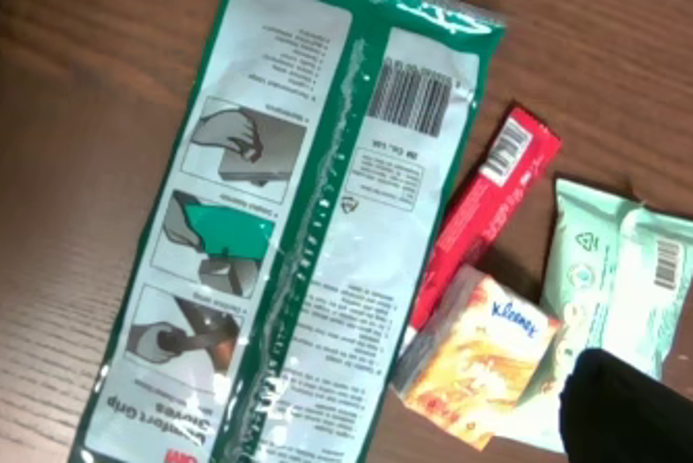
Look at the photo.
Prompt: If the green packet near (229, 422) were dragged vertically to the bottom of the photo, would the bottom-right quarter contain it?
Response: no

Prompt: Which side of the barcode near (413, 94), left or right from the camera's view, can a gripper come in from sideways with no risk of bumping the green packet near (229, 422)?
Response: right

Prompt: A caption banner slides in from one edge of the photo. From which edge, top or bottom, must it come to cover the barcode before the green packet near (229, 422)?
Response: top

